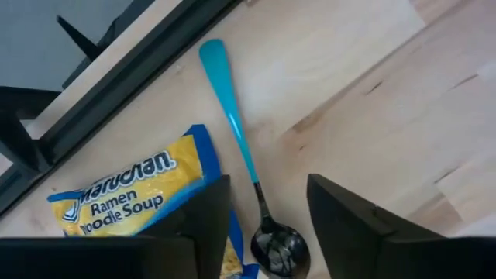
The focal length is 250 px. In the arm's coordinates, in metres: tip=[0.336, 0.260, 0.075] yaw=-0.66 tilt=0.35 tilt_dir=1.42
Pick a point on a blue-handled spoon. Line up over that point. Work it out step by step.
Blue-handled spoon: pixel (280, 248)
Where the gripper would land: (282, 163)
Gap right in the picture ≈ 0.000 m
Gap up in the picture ≈ -0.057 m
Picture right, in the arm's axes = (cos(yaw), sin(yaw)) = (cos(-0.66), sin(-0.66)) = (0.790, -0.613)
Picture up, in the arm's axes = (-sin(yaw), cos(yaw)) = (0.613, 0.790)
Move = gap right * picture right + gap up * picture up = 0.000 * (0.790, -0.613) + (-0.057) * (0.613, 0.790) = (-0.035, -0.045) m
Goal = tip + move = (0.336, 0.260) + (-0.035, -0.045) = (0.301, 0.215) m
Distance to move = sqrt((-0.035)^2 + (-0.045)^2) = 0.057 m
Lined up before the move (within 0.02 m)? 0.057 >= 0.02, so no
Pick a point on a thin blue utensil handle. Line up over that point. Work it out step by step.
Thin blue utensil handle: pixel (214, 58)
Where the gripper would land: (282, 163)
Gap right in the picture ≈ -0.049 m
Gap up in the picture ≈ 0.077 m
Picture right, in the arm's axes = (cos(yaw), sin(yaw)) = (cos(-0.66), sin(-0.66)) = (0.790, -0.613)
Picture up, in the arm's axes = (-sin(yaw), cos(yaw)) = (0.613, 0.790)
Move = gap right * picture right + gap up * picture up = -0.049 * (0.790, -0.613) + 0.077 * (0.613, 0.790) = (0.008, 0.091) m
Goal = tip + move = (0.336, 0.260) + (0.008, 0.091) = (0.344, 0.351) m
Distance to move = sqrt(0.008^2 + 0.091^2) = 0.091 m
Lined up before the move (within 0.02 m)? 0.091 >= 0.02, so no
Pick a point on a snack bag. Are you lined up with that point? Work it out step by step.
Snack bag: pixel (114, 208)
Where the gripper would land: (282, 163)
Gap right in the picture ≈ -0.114 m
Gap up in the picture ≈ -0.030 m
Picture right, in the arm's axes = (cos(yaw), sin(yaw)) = (cos(-0.66), sin(-0.66)) = (0.790, -0.613)
Picture up, in the arm's axes = (-sin(yaw), cos(yaw)) = (0.613, 0.790)
Move = gap right * picture right + gap up * picture up = -0.114 * (0.790, -0.613) + (-0.030) * (0.613, 0.790) = (-0.108, 0.046) m
Goal = tip + move = (0.336, 0.260) + (-0.108, 0.046) = (0.228, 0.306) m
Distance to move = sqrt((-0.108)^2 + 0.046^2) = 0.117 m
Lined up (within 0.02 m)? 0.117 >= 0.02, so no
